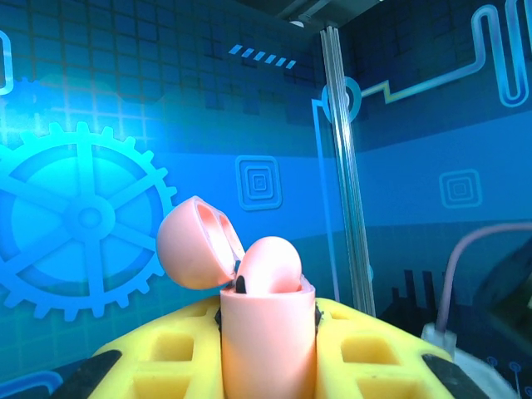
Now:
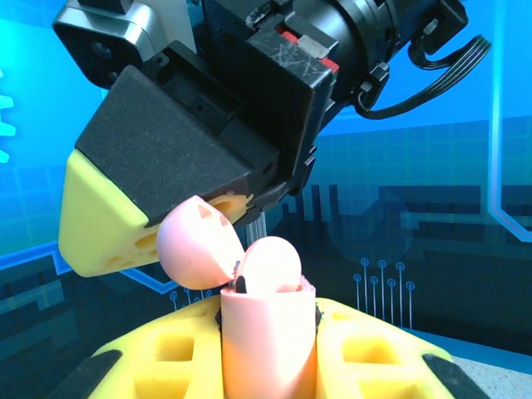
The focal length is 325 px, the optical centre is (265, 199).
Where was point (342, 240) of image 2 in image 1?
[462, 332]
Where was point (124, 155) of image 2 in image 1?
hidden
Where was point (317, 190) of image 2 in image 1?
[430, 277]
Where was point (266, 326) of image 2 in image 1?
moved
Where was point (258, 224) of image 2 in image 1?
[366, 305]
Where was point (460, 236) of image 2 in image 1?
out of view
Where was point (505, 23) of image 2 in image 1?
out of view
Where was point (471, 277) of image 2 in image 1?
out of view
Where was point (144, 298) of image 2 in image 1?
hidden
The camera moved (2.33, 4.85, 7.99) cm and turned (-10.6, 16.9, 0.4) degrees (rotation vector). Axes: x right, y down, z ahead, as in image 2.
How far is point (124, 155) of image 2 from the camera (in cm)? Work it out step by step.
Same point in image 1: hidden, so can't triangulate
Depth by eye ≈ 9.7 cm
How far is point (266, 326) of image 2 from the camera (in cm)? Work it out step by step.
Same point in image 1: it moved, so can't triangulate
Depth by eye ≈ 6.2 cm
